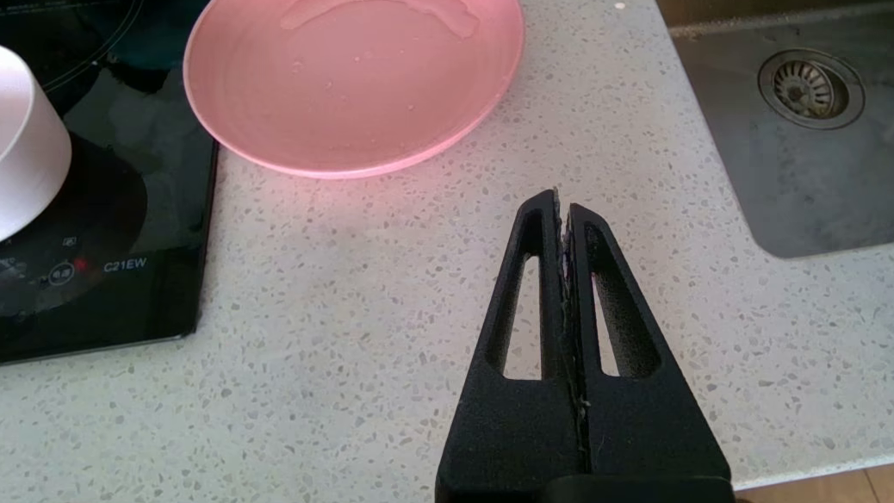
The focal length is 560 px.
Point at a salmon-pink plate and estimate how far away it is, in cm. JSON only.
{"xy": [355, 48], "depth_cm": 36.8}
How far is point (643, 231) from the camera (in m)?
0.295
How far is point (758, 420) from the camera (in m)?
0.254
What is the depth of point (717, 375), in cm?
26.3
